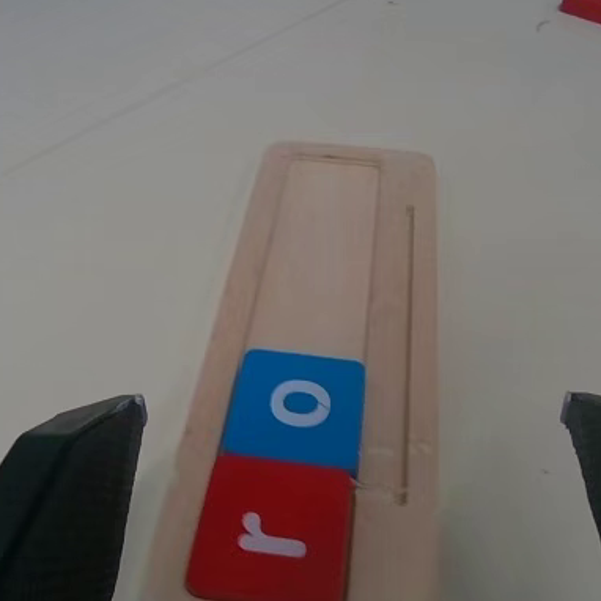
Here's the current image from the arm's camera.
The real-world width of the blue block is close to 3.0 cm.
